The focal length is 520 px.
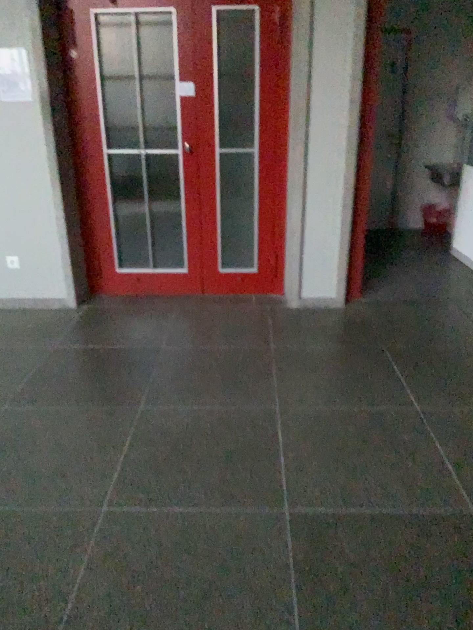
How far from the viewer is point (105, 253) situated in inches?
157

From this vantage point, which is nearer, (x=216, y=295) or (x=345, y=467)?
(x=345, y=467)

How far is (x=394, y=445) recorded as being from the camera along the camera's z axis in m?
2.26

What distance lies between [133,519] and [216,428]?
625 mm

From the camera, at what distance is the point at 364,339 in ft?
10.6

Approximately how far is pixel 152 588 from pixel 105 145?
2.98 metres

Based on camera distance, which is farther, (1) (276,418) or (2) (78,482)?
(1) (276,418)

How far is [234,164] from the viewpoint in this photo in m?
3.76

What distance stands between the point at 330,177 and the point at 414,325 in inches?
44.4

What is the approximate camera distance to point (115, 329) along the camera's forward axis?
135 inches

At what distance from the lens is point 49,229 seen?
12.1ft

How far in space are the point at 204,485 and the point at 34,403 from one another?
1.05m

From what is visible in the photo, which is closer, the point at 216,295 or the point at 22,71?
the point at 22,71

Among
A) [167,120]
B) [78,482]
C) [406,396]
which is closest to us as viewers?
[78,482]

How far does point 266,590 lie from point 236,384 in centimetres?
126

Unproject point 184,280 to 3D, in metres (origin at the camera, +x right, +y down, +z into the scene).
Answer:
(-0.39, -0.21, 4.05)

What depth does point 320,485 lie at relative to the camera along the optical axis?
204cm

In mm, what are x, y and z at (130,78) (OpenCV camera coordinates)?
(-709, -1552, 3547)

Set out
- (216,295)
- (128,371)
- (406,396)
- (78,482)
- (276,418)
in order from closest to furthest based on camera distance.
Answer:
(78,482) < (276,418) < (406,396) < (128,371) < (216,295)

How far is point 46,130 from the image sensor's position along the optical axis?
3.46 metres

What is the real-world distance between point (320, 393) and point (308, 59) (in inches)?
81.2

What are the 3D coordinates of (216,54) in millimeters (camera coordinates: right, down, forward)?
(-125, -1693, 3496)

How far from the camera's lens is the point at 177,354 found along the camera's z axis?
122 inches
